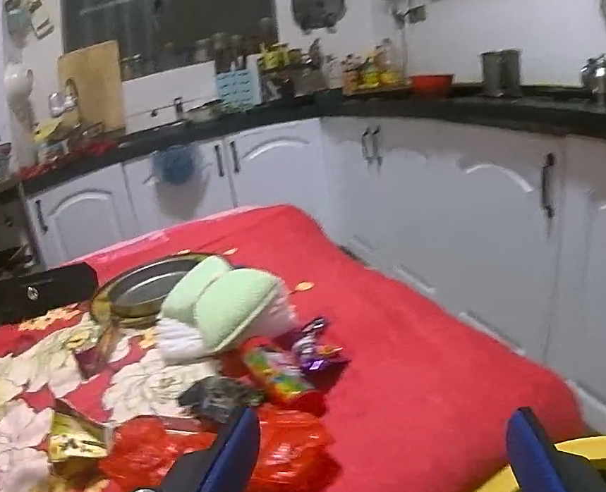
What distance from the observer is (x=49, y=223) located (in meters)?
1.536

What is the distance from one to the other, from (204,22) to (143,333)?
6.945 feet

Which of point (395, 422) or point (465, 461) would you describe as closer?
point (465, 461)

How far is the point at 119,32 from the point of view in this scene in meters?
2.018

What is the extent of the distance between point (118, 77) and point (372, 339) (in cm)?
209.0

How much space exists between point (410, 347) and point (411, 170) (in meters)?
0.947

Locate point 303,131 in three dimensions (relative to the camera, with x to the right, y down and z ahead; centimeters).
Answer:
(-1.1, -47.7, 176.8)

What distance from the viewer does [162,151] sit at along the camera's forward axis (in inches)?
63.15

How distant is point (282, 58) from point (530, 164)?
1662 mm

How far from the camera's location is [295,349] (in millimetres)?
351

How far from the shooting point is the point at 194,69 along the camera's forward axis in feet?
6.826

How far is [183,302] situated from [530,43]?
4.754ft

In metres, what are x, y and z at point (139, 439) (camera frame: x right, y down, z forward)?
(-0.102, 0.109, 0.226)

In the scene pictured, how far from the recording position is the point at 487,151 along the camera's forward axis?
2.883 feet

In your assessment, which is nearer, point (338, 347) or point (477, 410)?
point (477, 410)

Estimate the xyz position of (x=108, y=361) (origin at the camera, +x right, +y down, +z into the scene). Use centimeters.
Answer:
(-20.5, 11.0, 40.5)

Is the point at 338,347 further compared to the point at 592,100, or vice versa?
the point at 592,100

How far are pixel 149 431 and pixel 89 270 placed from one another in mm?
103

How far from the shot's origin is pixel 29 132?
1.832 metres

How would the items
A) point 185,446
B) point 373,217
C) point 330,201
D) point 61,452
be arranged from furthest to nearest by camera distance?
point 330,201, point 373,217, point 61,452, point 185,446

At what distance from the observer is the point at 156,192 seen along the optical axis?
1645 millimetres

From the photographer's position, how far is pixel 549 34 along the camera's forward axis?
115.8cm

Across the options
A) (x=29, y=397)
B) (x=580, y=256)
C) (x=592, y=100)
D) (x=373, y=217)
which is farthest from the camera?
(x=373, y=217)
